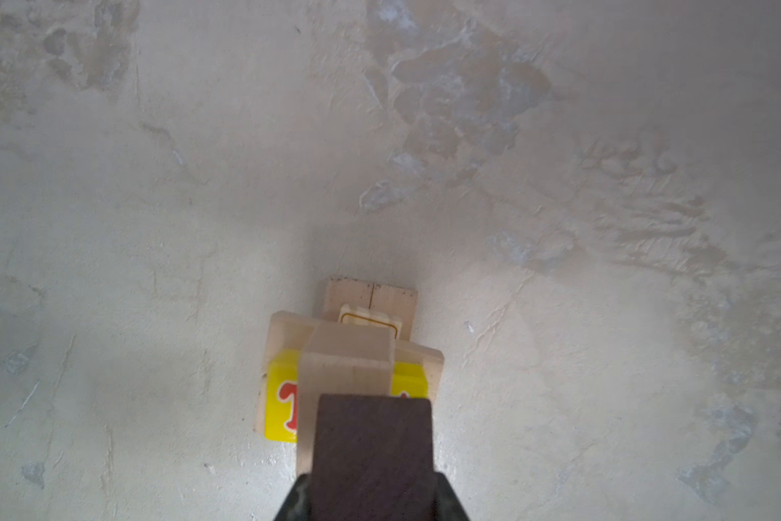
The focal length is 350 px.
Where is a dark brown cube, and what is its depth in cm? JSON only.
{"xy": [373, 482], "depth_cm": 8.3}
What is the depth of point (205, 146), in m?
0.195
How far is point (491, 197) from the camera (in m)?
0.191
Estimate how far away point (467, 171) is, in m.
0.190
